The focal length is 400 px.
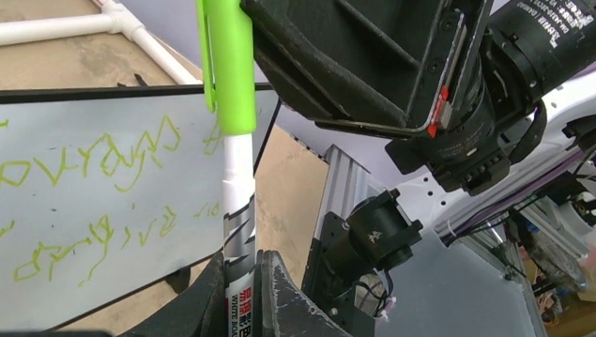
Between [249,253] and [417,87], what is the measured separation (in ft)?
0.300

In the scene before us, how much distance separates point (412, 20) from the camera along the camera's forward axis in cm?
16.4

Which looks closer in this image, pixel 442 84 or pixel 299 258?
pixel 442 84

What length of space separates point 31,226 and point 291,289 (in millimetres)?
214

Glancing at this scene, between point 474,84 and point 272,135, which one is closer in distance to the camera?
point 474,84

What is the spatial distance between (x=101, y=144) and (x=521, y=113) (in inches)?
10.43

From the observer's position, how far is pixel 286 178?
67.0 cm

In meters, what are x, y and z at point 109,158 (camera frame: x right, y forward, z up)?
(-0.123, 0.255, 0.007)

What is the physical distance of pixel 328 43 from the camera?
13.3 centimetres

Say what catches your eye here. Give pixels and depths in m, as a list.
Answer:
- whiteboard marker (238, 188): 0.115 m

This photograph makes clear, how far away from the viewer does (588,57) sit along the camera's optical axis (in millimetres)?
224

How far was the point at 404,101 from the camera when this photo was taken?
0.517 ft

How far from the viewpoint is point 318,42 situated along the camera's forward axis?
0.128 m

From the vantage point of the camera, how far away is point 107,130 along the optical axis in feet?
0.796

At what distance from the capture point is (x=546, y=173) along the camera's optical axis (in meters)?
0.749

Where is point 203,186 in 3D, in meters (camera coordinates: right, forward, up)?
(-0.085, 0.354, -0.016)

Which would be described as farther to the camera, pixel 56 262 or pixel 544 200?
pixel 544 200

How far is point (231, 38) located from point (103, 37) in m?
0.599
